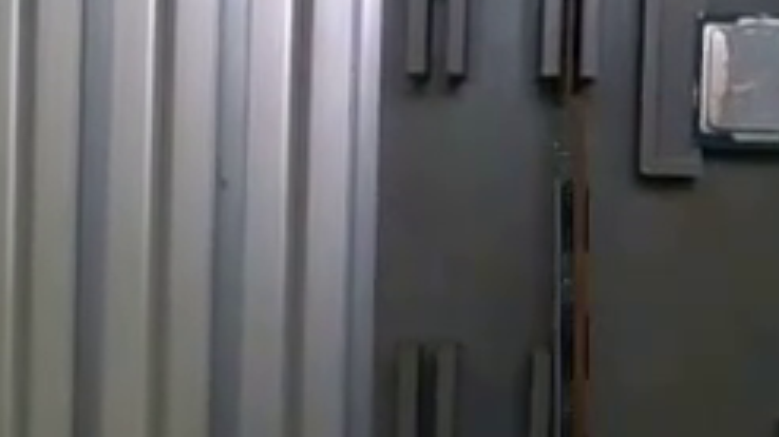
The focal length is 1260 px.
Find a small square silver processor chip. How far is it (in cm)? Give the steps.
Location: (761, 61)
Edges: (761, 17), (761, 147)
Size in the image = 147 - 17 = 130 px
Actual size ≈ 3.5 cm
Distance from the camera = focal length · actual size / size in the image = 1260 · 3.5 / 130 = 33.9 cm
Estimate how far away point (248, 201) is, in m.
0.36
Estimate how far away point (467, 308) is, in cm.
35.5
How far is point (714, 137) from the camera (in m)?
0.34
